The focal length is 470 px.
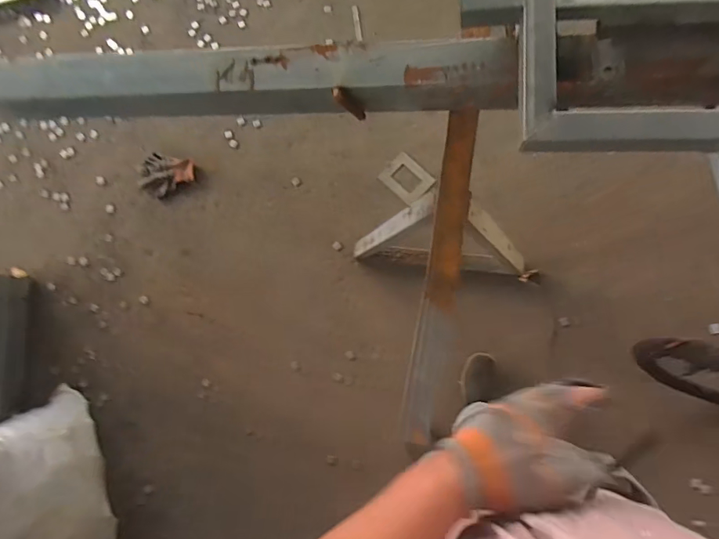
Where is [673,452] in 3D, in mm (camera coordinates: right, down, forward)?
(833, 485, 1252)

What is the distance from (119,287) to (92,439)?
43.1cm

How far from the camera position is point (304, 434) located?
4.436ft

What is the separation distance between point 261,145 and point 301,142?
0.126 m

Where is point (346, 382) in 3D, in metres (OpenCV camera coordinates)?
(-0.037, 0.327, 1.362)

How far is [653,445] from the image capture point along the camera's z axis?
1271 mm

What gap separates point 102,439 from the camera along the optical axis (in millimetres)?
1318

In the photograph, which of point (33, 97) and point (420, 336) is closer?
point (420, 336)

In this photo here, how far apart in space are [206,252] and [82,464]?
0.657 meters

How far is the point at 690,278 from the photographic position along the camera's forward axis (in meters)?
1.261

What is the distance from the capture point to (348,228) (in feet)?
4.622

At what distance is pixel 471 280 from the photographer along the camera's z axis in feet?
4.368

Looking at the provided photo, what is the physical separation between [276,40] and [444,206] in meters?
1.047

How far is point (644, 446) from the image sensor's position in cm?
128.3

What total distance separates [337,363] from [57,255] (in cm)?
91.0

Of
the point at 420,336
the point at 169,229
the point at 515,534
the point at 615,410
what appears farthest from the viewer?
the point at 169,229

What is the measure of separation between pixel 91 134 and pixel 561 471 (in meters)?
1.566

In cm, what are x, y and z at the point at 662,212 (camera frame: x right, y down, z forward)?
(79.5, -14.9, 123.8)

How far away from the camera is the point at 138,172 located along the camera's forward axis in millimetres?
1453

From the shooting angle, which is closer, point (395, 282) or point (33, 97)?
point (33, 97)

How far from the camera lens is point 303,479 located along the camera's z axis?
133.4cm

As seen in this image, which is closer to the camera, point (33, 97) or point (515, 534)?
point (515, 534)

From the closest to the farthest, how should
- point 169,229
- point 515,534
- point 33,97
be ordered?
point 515,534, point 33,97, point 169,229
